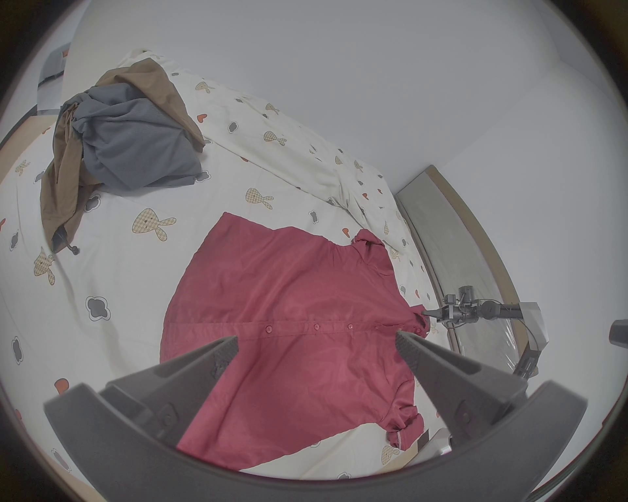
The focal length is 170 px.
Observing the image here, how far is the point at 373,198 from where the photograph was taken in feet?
2.747

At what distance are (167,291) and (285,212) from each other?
346 mm

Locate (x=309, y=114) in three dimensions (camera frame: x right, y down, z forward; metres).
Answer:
(-0.025, -0.765, 0.784)

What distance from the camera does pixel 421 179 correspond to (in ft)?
3.706

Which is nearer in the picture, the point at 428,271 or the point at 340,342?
the point at 340,342

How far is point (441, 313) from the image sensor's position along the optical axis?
0.464 m

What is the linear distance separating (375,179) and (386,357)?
0.968 m

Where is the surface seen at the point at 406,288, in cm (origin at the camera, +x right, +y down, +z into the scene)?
(38.9, 15.3, 65.5)

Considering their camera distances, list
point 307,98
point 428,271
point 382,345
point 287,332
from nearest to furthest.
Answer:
point 287,332 → point 382,345 → point 307,98 → point 428,271

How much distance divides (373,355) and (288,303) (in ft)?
0.842

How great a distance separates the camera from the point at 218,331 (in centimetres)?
22.5

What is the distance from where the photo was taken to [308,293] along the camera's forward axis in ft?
1.191

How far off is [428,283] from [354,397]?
2.688 ft

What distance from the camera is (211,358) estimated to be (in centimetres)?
6.4

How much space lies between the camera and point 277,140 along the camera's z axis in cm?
51.7

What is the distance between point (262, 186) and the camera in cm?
47.2

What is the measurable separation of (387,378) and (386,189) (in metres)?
0.961

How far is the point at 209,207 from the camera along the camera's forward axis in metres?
0.338

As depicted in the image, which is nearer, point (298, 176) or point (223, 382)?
point (223, 382)

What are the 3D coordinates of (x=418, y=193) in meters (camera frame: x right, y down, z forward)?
(0.796, -0.452, 1.138)

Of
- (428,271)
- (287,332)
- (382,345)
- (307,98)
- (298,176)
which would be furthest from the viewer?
(428,271)

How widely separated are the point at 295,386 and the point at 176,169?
49.3 cm
